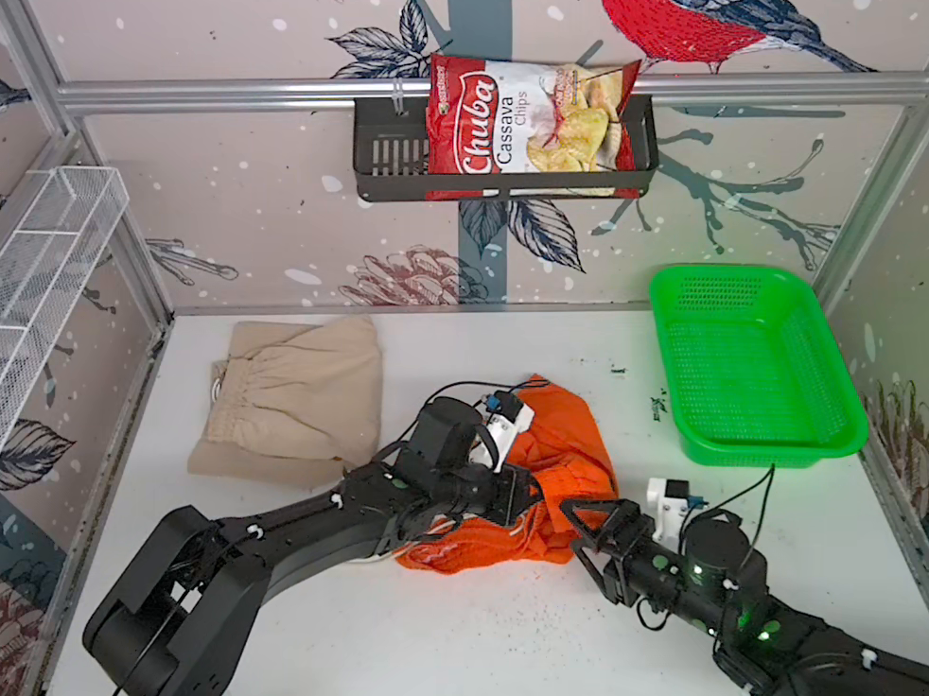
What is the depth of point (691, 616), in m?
0.687
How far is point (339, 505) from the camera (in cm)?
59.7
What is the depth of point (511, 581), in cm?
91.3
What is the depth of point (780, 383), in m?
1.131
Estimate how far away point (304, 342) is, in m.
1.136
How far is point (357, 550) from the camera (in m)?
0.609
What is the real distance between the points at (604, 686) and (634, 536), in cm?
24.1
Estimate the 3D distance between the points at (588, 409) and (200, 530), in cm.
70.9
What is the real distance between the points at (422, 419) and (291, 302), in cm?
64.4
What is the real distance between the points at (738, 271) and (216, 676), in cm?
105.1
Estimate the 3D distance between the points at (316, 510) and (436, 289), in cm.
73.8
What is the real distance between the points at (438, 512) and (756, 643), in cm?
32.1
